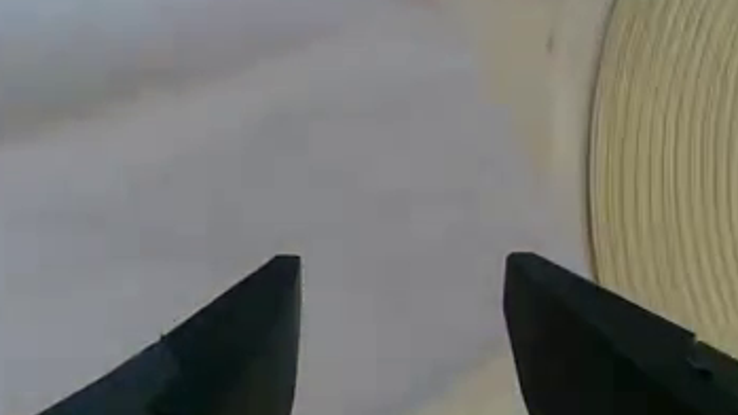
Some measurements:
The 3D distance between the surface at column 98, row 56 and the surface at column 191, row 53 comes to 0.026 meters.
The estimated depth of the surface at column 138, row 104 from the camera is 0.194 meters.
The surface at column 525, row 28 lies at roughly 0.226 meters from the camera.
The distance of the surface at column 525, row 28 from the surface at column 43, row 32 is about 0.149 meters.
In this image, the depth of the surface at column 98, row 56 is roughly 0.193 meters.
